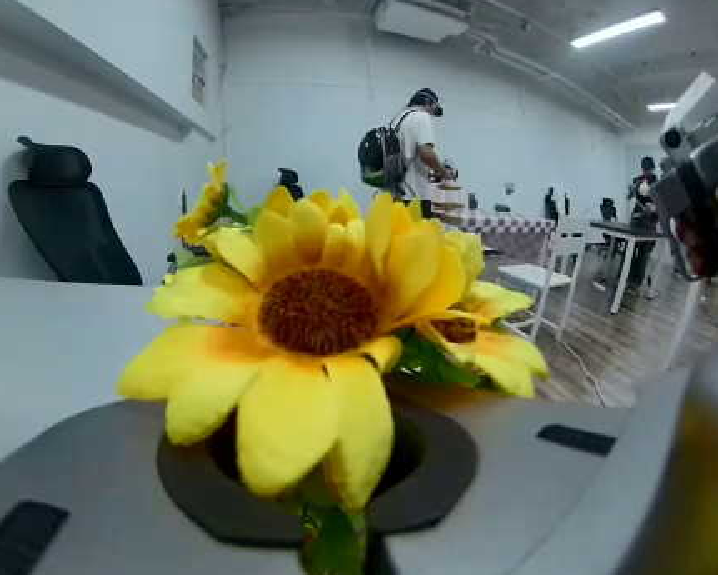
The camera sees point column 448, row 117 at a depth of two hundred sixty-eight centimetres.
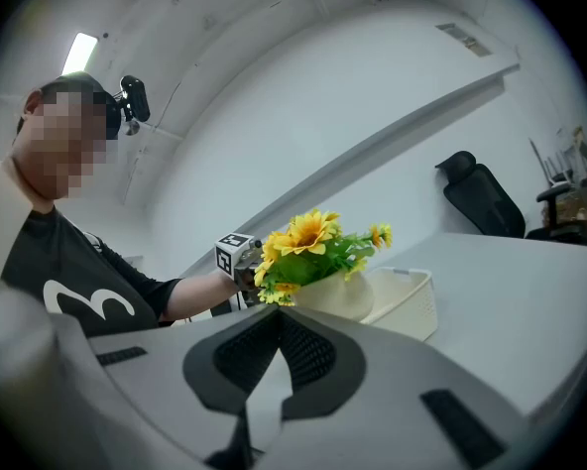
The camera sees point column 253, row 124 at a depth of one hundred five centimetres.
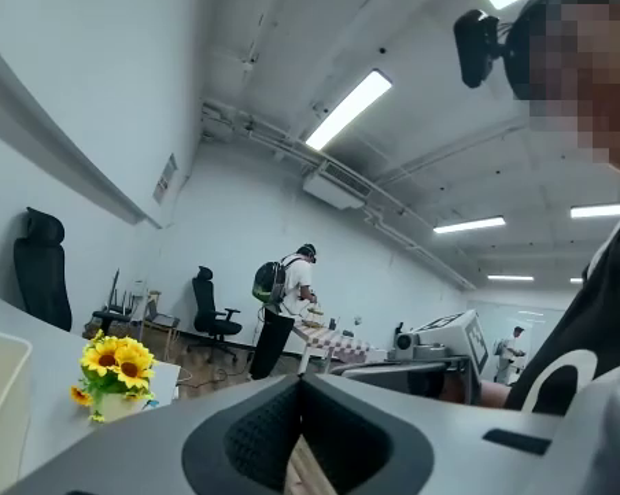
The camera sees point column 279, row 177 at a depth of three hundred thirty-five centimetres.
